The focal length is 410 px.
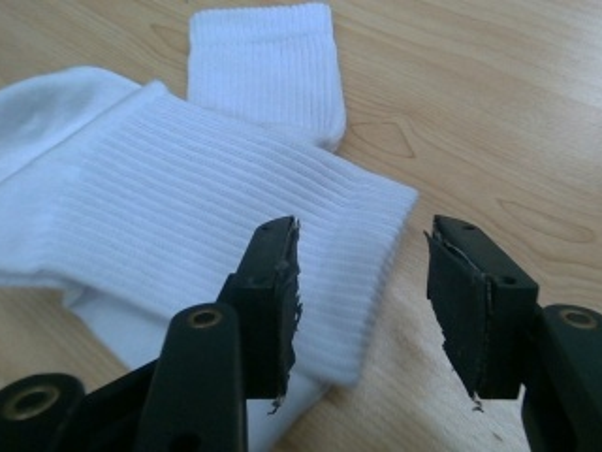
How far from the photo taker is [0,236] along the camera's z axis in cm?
15.1

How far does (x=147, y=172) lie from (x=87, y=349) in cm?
6.8

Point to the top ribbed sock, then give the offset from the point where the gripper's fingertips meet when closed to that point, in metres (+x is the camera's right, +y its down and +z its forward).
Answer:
(164, 206), offset (-0.068, -0.014, 0.047)

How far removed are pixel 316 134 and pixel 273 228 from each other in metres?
0.088

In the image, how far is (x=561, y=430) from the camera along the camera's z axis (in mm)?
60

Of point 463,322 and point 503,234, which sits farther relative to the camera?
point 503,234

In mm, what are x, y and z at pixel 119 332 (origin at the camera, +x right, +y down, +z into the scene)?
(-64, 38, 149)

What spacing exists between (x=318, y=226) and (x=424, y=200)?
0.043 metres

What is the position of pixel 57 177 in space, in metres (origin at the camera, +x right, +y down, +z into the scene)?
(-0.094, -0.019, 0.164)

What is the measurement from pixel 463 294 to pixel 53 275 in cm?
14.0

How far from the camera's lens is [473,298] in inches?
2.95

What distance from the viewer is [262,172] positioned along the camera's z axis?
15.9cm

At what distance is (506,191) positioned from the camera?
15.6 cm

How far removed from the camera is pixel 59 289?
15.8 cm

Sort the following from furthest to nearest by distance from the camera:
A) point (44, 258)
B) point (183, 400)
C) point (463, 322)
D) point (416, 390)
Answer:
point (44, 258) → point (416, 390) → point (463, 322) → point (183, 400)

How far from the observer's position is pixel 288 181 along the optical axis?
0.159m

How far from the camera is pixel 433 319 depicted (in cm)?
13.9

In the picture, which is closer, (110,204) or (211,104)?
(110,204)
